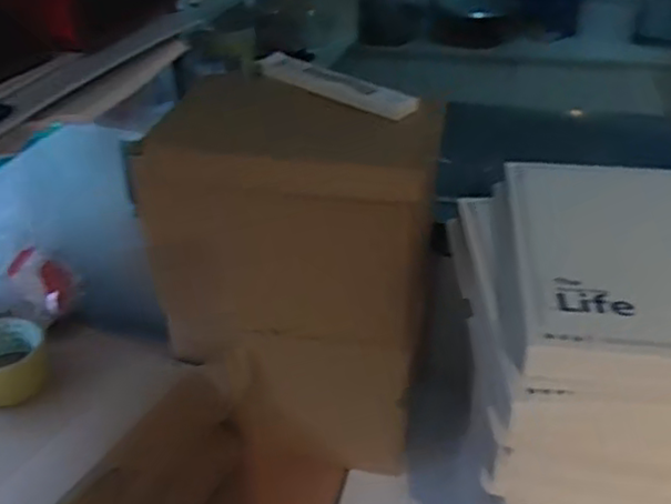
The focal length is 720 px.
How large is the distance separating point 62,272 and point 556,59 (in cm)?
180.9

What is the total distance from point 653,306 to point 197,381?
1.367 feet

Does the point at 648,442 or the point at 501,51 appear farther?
the point at 501,51

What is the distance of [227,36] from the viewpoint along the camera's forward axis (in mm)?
1590

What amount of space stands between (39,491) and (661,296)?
55.1 centimetres

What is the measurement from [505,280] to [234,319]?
25.7cm

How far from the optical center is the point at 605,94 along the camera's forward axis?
7.095 feet

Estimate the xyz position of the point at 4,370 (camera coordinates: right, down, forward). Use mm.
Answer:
(-321, 115, 689)

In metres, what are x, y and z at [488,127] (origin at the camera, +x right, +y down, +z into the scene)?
(0.336, -0.275, 1.613)

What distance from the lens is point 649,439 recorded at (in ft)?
1.626

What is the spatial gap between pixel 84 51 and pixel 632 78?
1.933 meters

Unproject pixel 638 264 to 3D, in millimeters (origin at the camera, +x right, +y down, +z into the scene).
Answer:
(254, 11, 621)

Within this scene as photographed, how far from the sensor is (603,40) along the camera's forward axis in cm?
227.4

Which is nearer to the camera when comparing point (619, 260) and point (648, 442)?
point (648, 442)

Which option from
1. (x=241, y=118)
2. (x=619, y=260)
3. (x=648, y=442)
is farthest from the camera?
(x=241, y=118)

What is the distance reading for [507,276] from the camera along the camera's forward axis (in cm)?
57.9

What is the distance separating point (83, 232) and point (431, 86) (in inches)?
64.53

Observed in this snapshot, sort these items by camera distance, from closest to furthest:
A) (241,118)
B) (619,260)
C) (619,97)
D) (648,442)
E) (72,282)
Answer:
(648,442) → (619,260) → (241,118) → (72,282) → (619,97)

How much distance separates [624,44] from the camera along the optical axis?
216.8cm

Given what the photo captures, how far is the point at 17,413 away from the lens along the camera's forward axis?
68.1 cm

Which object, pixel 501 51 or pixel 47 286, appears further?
pixel 501 51

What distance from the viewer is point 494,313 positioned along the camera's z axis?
0.549 metres

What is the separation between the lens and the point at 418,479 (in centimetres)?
85.5
